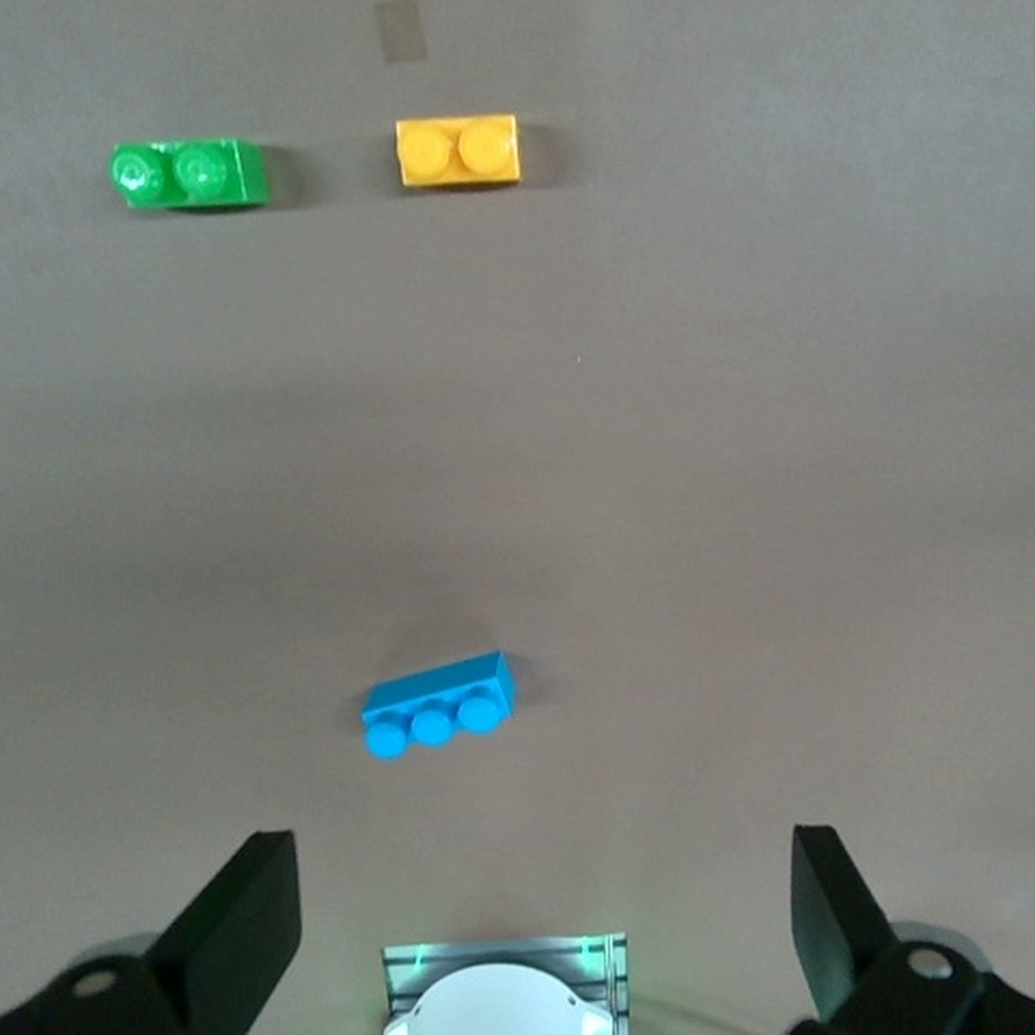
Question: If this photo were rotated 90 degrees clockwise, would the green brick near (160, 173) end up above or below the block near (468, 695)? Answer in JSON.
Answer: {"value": "above"}

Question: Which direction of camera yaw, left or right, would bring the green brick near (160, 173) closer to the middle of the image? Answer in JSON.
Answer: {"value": "left"}

